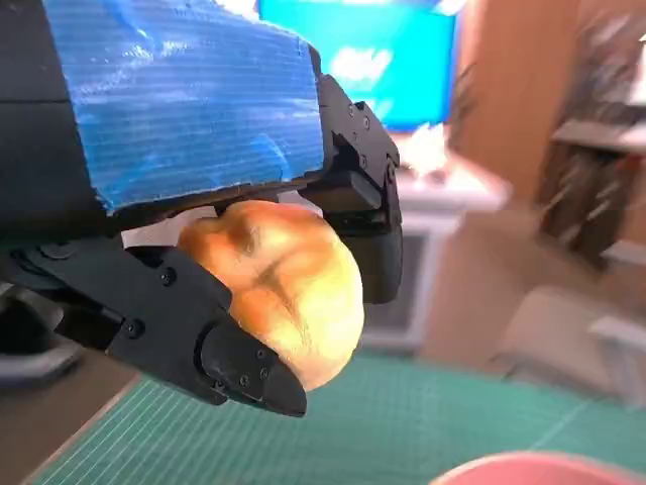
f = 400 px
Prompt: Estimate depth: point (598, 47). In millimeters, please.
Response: The camera is 2758 millimeters from point (598, 47).

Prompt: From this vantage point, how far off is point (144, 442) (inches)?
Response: It's 12.1 inches away.

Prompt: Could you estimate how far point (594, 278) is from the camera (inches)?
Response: Looks like 96.1 inches.

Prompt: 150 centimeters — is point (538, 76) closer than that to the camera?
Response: No

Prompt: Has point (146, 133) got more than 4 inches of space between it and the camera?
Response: No

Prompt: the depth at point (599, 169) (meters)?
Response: Around 2.554 meters.

